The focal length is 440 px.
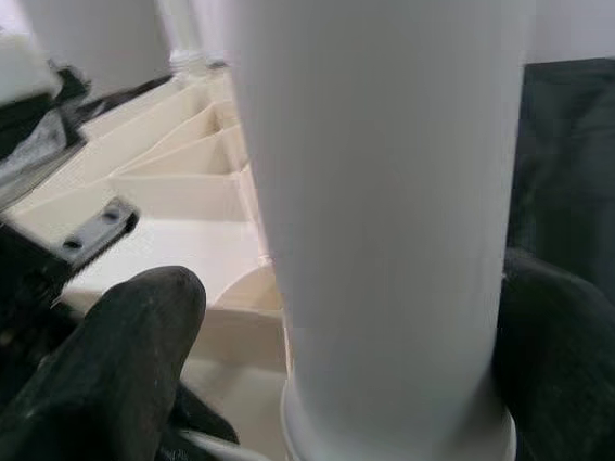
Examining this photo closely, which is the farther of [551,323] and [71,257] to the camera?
[71,257]

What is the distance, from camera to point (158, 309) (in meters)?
0.07

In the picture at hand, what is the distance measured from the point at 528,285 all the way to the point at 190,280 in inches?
2.53

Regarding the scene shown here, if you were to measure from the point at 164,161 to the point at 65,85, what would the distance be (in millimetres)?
252

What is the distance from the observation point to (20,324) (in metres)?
0.11

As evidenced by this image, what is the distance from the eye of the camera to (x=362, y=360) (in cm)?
6.2

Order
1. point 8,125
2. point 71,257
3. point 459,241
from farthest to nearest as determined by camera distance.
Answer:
point 71,257 > point 8,125 > point 459,241

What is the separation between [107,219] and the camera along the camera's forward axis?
139 mm

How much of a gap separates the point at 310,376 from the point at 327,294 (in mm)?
18

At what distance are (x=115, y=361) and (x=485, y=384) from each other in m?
0.06

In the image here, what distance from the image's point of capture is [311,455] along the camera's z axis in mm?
74

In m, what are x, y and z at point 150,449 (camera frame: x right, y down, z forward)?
(-0.024, 0.033, 0.065)

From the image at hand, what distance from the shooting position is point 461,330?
61 millimetres

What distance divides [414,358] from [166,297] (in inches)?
1.71

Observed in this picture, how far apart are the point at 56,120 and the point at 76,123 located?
0.01 metres

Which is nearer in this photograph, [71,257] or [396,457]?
[396,457]

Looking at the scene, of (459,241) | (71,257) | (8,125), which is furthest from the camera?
(71,257)

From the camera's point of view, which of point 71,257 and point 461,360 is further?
point 71,257

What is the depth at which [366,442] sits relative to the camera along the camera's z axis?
6.9cm

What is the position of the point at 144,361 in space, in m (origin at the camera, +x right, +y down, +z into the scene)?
(-0.024, 0.020, 0.065)

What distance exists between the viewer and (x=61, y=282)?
116mm

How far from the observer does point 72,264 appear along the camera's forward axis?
0.12 m

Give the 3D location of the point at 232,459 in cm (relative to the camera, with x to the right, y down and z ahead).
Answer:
(-1.8, 5.5, 10.5)
